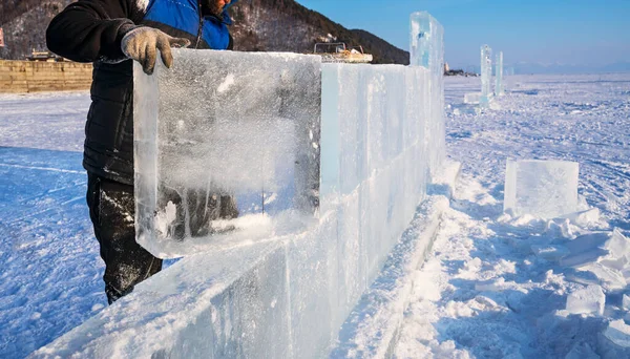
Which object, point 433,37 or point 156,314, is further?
point 433,37

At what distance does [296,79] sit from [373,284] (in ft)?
4.53

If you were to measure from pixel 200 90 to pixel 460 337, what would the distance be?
66.3 inches

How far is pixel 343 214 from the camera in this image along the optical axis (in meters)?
1.92

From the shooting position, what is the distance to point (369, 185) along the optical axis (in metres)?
2.31

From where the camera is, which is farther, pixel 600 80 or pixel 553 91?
pixel 600 80

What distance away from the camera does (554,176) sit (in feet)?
13.9

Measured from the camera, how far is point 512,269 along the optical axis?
10.1 feet

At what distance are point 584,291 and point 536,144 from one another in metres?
6.93

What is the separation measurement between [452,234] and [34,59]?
130ft

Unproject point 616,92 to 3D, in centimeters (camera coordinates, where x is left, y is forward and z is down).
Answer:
(-1341, 2311, -385)

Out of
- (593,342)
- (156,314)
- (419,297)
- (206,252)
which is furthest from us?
(419,297)

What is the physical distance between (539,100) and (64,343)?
2097 centimetres

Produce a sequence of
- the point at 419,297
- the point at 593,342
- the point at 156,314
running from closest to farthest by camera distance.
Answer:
the point at 156,314
the point at 593,342
the point at 419,297

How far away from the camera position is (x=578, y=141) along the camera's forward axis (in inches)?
355

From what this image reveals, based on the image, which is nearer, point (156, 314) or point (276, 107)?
point (156, 314)

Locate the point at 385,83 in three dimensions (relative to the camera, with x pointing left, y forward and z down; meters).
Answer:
(-0.34, 2.51, -0.46)

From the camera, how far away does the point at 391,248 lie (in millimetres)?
2902

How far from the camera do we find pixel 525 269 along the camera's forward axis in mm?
3100

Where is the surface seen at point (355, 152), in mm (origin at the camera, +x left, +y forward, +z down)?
(-157, 2020, -104)

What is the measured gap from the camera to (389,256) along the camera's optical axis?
2803 mm

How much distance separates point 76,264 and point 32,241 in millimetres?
586

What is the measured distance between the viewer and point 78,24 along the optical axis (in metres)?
1.33
